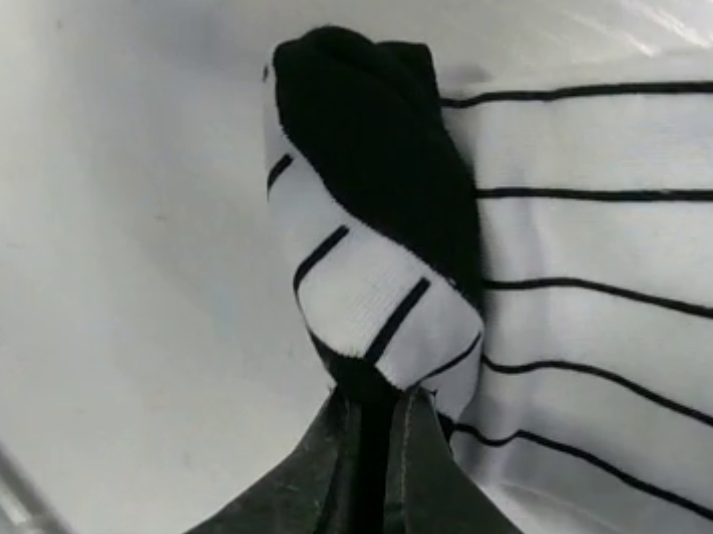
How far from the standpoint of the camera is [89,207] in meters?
0.233

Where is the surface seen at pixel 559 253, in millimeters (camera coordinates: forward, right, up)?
(135, 35, 2)

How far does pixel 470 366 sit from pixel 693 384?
37 millimetres

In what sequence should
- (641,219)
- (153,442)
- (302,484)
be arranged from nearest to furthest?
(302,484)
(641,219)
(153,442)

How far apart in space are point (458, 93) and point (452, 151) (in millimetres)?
17

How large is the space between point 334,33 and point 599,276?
0.061 meters

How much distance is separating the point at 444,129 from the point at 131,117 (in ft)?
0.351

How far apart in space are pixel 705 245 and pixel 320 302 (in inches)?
2.44

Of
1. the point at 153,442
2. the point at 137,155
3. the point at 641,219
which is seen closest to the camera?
the point at 641,219

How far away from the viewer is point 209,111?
0.636 ft

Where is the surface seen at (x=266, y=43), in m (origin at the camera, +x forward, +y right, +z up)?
(0.178, -0.020, 0.049)

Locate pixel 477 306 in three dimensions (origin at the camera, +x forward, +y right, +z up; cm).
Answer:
(13.4, 2.1, -0.7)

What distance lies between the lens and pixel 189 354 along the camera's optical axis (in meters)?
0.218

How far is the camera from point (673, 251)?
12.2cm

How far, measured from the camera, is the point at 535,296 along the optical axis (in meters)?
0.138

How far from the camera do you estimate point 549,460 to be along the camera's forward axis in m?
0.145

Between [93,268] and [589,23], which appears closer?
[589,23]

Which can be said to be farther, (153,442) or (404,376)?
(153,442)

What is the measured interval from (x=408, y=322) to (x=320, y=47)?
4.8 centimetres

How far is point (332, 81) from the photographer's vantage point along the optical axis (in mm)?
133

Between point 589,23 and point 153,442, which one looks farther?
point 153,442

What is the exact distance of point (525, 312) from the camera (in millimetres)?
140

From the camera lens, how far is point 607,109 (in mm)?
127
